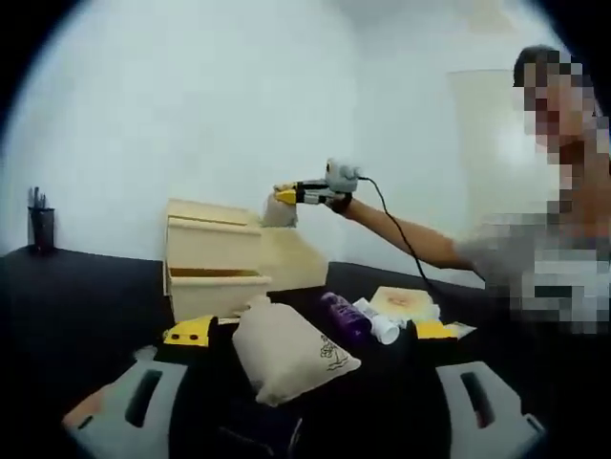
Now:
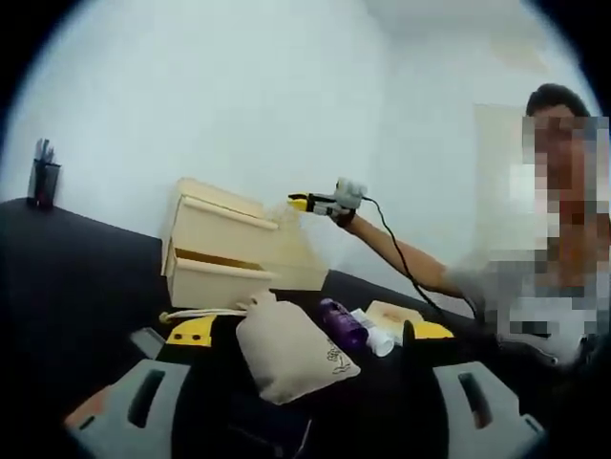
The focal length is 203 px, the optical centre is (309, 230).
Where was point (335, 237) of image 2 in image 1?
[333, 228]
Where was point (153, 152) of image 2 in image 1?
[139, 178]
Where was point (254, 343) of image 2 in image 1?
[248, 348]
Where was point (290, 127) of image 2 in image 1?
[269, 129]
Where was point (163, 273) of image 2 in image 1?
[166, 294]
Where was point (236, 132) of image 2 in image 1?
[216, 144]
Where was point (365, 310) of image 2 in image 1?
[369, 298]
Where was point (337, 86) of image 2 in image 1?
[310, 79]
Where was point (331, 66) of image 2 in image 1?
[300, 61]
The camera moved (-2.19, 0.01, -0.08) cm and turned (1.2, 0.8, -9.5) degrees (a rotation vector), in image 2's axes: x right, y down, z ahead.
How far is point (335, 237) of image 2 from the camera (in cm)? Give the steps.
Same point in image 1: (333, 228)
Lens distortion: small
Without the rotation = (333, 228) rotated by (-1.2, -0.8, 9.5) degrees = (330, 236)
Disparity in x = 330 - 335 = -5 px, too small to triangulate
Estimated depth ~ 84.0 cm
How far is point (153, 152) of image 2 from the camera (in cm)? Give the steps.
Same point in image 1: (139, 178)
Lens distortion: too large to triangulate
Estimated depth ~ 35.1 cm
